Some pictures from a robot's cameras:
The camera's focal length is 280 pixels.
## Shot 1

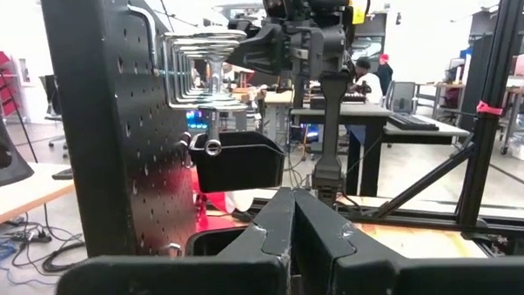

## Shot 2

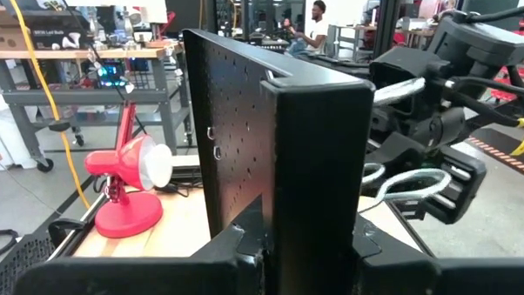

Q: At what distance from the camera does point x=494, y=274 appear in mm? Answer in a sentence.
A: Its depth is about 34 mm.
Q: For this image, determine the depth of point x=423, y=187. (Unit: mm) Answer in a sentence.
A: It's roughly 226 mm from the lens.
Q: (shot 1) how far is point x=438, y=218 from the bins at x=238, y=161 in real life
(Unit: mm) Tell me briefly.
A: About 714 mm, straight-line.
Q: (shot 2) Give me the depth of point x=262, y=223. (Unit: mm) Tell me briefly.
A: Depth: 74 mm.
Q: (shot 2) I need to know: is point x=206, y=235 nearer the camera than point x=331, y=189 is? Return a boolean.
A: false
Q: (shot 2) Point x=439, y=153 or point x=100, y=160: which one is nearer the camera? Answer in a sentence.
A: Point x=439, y=153 is nearer.
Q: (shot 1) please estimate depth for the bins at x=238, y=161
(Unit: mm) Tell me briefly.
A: Roughly 343 mm from the viewpoint.
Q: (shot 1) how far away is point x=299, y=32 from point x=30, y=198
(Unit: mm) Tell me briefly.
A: Roughly 1187 mm in a straight line.
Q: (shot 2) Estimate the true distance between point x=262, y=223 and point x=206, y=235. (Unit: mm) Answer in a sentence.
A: The distance is about 520 mm.
